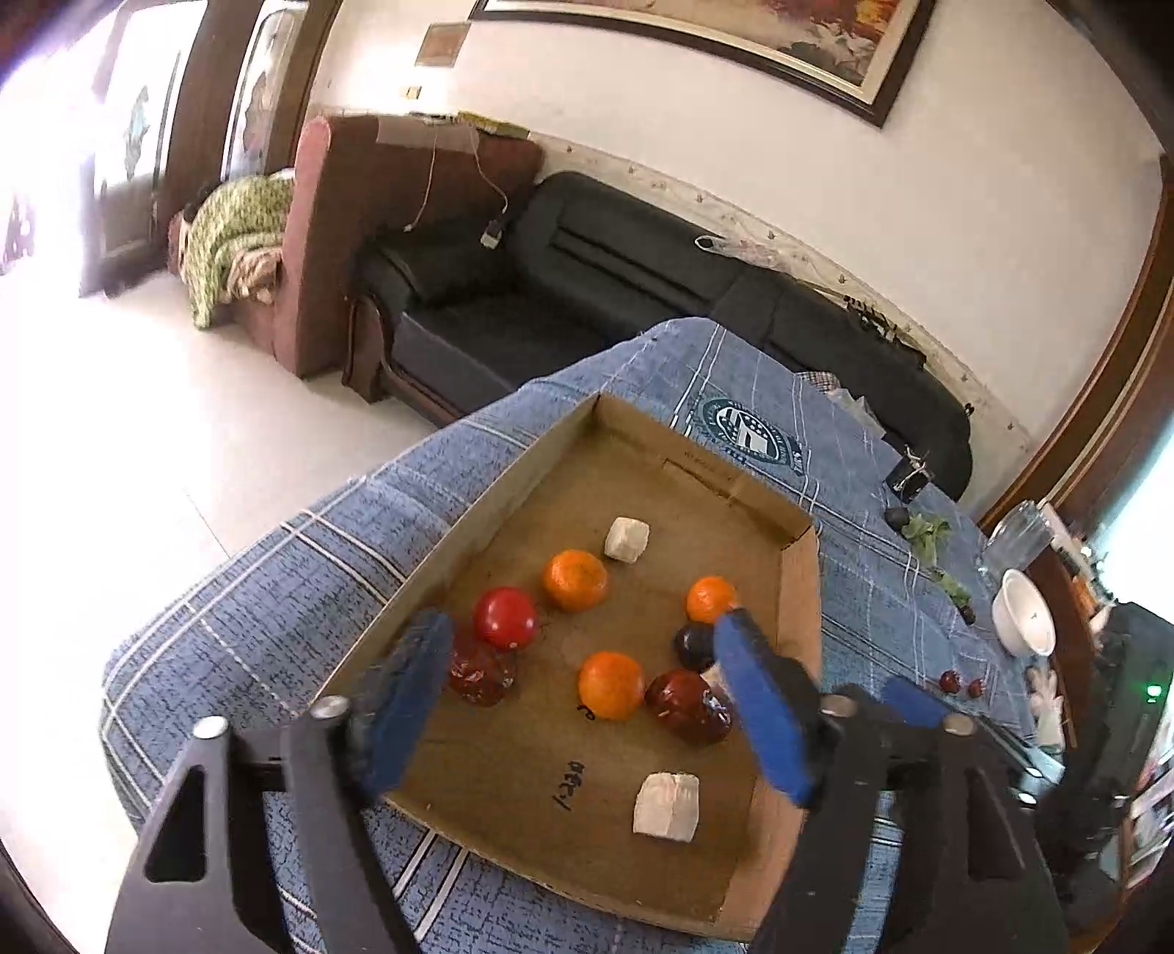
Q1. The red tomato at (x=503, y=614) width? [millimetres] Just the number.
A1. 29

Q2. Identify whichever of the cardboard tray and the dark fruit at (x=679, y=697) lies farther from the camera.
A2. dark fruit

